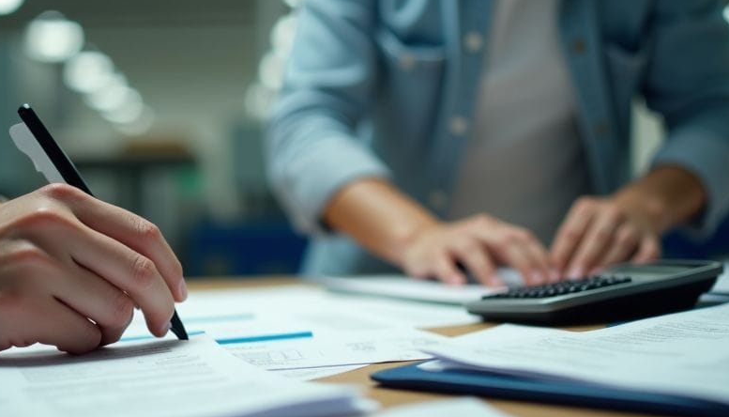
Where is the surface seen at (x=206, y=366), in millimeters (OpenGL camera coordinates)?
(-96, -96, -441)

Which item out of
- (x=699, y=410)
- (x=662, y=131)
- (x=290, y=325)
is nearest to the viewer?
(x=699, y=410)

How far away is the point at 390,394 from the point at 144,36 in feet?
37.3

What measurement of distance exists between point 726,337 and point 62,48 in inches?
322

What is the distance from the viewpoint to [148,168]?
4.34m

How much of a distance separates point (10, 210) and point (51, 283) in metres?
0.06

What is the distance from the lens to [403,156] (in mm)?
1332

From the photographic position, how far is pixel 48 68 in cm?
431

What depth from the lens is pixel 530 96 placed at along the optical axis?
130 cm

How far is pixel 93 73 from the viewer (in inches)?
416

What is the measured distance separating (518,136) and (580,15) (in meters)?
0.22

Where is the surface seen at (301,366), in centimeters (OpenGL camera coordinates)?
(-4, -11, -50)

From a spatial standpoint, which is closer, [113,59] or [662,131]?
[662,131]

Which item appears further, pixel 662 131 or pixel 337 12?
pixel 662 131

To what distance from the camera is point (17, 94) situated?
12.0 ft

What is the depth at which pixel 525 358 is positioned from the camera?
434 millimetres

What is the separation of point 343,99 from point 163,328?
727 mm

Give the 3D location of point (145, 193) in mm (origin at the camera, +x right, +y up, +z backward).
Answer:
(-1333, 94, -4430)

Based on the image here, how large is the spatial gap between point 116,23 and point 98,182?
5.89 meters

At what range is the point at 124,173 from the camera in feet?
14.3

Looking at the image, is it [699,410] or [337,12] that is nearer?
[699,410]

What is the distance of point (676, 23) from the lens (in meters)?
1.27

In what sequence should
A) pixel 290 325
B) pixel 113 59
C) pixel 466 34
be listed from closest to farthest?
1. pixel 290 325
2. pixel 466 34
3. pixel 113 59
